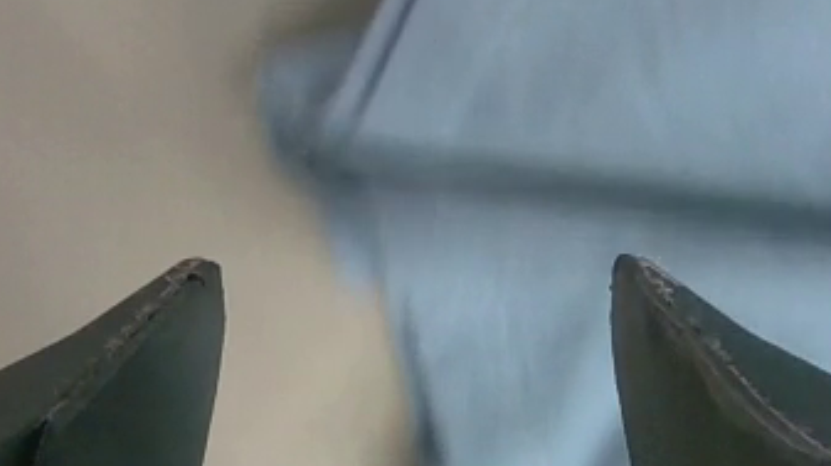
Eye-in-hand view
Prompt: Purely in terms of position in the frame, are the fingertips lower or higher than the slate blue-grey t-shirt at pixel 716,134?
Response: Lower

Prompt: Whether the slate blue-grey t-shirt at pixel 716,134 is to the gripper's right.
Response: Yes

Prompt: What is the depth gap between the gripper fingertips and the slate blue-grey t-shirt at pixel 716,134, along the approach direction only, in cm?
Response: 6.6

